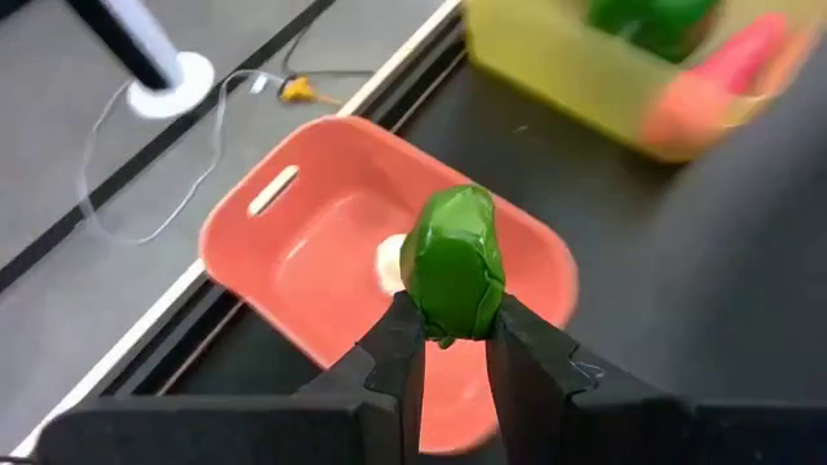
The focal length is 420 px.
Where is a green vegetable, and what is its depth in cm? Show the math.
Location: (449, 258)
Edge pixels: (440, 191), (462, 337)
Size in pixels = sqrt((462 - 440)^2 + (337 - 191)^2) = 148 px
Real size ≈ 3.3 cm
Depth = focal length * real size / size in pixels = 420 * 3.3 / 148 = 9.4 cm
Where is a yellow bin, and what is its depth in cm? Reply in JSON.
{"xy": [601, 78], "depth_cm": 23.5}
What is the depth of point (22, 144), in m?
1.41
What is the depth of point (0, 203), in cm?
131.3
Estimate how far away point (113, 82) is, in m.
1.49
